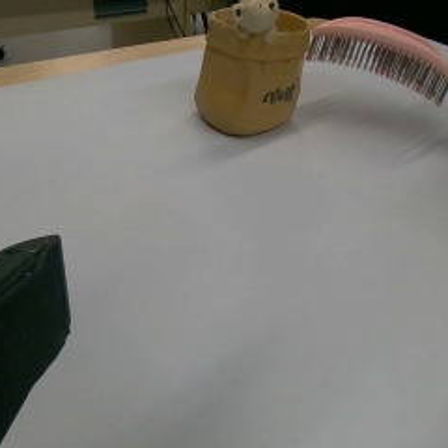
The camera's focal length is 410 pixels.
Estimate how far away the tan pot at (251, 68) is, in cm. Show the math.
Physical size ≈ 7.5 cm
Edge pixels: (202, 62), (300, 80)
Apparent size = √((300 − 202)² + (80 − 62)²) = 100 px
Distance = focal length × physical size / apparent size = 410 × 7.5 / 100 = 30.8 cm
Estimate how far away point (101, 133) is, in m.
0.308
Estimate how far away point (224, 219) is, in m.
0.245
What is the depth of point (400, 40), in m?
0.312
